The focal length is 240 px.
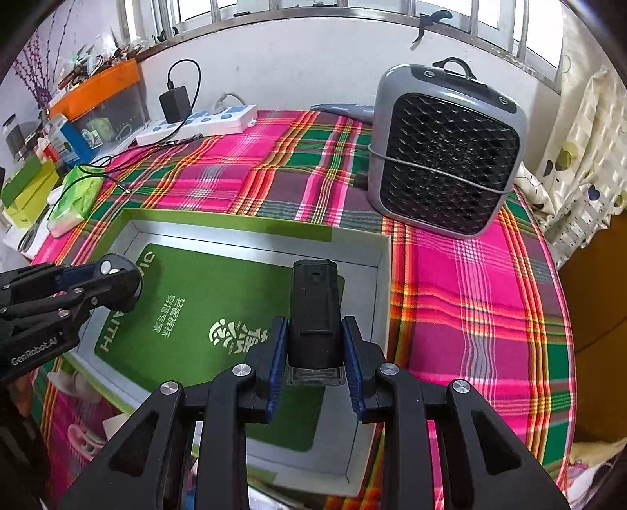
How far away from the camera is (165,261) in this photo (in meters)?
0.18

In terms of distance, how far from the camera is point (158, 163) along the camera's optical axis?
0.960ft

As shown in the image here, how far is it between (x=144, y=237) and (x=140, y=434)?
20.9 cm

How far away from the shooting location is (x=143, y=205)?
0.759 ft

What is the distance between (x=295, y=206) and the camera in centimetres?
21.4

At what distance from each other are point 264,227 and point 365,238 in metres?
0.07

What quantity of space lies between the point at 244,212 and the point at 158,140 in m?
0.31

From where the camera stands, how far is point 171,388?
0.202 feet

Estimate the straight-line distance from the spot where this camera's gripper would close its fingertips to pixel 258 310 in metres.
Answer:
0.04

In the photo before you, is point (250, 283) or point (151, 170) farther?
point (151, 170)

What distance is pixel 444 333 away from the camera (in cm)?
14.0

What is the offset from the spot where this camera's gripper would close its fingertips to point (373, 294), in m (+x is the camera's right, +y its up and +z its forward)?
(0.041, 0.016, 0.029)

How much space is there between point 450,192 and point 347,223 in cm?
8.8

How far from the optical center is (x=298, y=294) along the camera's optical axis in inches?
4.71

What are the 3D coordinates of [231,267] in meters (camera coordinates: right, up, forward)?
(-0.060, -0.003, 0.174)

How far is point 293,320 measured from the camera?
0.11 meters

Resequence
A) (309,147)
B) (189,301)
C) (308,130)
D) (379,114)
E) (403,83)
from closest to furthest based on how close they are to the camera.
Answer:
(403,83), (379,114), (189,301), (309,147), (308,130)

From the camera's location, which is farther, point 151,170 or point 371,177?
point 151,170

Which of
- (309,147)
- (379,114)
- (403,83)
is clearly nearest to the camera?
(403,83)

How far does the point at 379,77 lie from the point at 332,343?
518 millimetres

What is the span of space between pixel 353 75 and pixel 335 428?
56.1 cm

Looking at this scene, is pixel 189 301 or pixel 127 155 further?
pixel 127 155

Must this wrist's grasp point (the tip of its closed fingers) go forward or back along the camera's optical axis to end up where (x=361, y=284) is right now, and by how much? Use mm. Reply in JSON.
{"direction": "forward", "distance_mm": 34}

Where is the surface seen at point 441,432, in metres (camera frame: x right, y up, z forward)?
(0.043, -0.056, 0.057)

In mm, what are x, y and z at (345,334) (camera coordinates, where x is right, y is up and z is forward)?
(15, -32, 103)

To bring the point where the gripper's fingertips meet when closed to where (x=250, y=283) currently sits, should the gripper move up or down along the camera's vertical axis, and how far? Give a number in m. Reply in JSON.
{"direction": "up", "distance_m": 0.023}

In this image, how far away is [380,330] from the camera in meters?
0.12
